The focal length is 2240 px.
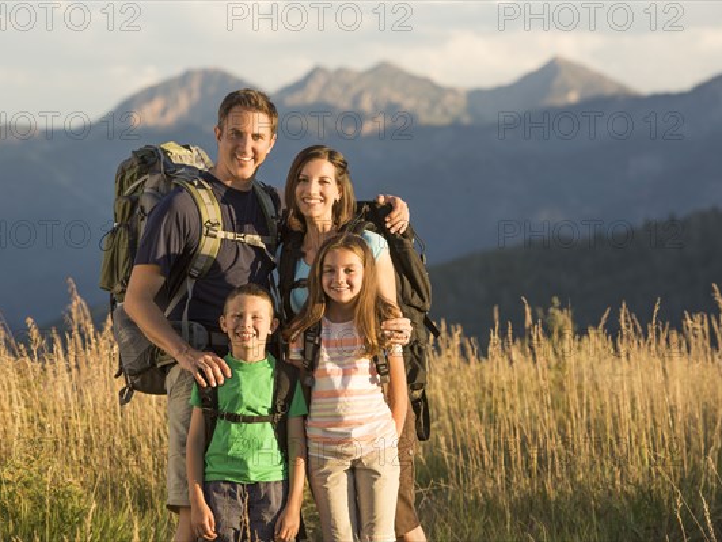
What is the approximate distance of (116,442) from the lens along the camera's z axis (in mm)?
12734

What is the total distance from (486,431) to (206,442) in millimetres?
7211

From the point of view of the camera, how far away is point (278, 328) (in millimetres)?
8180

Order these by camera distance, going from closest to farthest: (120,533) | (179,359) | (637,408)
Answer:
(179,359)
(120,533)
(637,408)

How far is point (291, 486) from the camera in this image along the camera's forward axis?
7926 millimetres

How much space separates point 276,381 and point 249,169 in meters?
0.78

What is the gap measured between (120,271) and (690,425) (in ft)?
19.1

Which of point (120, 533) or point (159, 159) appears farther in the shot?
point (120, 533)

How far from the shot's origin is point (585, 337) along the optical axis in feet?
55.0

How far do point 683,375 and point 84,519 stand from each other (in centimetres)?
655

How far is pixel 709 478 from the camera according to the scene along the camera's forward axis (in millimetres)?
12368

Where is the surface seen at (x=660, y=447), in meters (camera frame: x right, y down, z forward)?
(1.74, 1.02, 13.01)

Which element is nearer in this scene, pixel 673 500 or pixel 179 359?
pixel 179 359

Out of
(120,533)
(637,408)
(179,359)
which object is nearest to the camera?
(179,359)

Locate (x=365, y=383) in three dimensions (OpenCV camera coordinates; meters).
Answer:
(0.02, 0.40, 8.05)

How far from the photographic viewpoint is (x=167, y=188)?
835 centimetres

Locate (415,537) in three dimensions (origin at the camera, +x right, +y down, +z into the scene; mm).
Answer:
(216, 1047, 8828)

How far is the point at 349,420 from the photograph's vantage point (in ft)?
26.1

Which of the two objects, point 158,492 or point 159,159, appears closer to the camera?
point 159,159

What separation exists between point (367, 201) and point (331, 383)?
75cm

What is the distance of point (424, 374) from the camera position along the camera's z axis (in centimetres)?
850

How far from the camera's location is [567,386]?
1524 cm

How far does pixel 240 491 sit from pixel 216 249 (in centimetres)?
85
